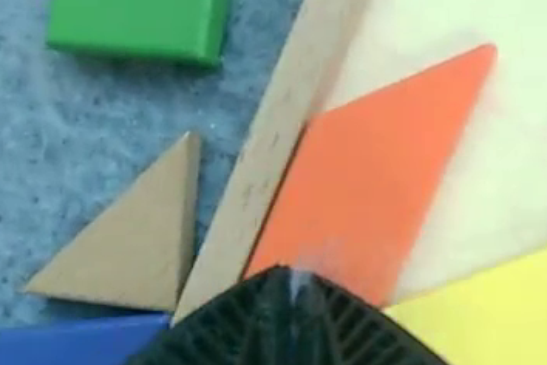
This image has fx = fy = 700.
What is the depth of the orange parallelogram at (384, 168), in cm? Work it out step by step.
Actual span ≈ 2.6 cm
Edge pixels: (303, 132), (436, 191)
Span in pixels = √((436 − 303)² + (191 − 132)²) = 145 px
Depth = focal length × actual span / span in pixels = 700 × 2.6 / 145 = 12.6 cm
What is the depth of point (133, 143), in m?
0.143
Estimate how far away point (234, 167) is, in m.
0.138
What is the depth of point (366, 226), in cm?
12.2
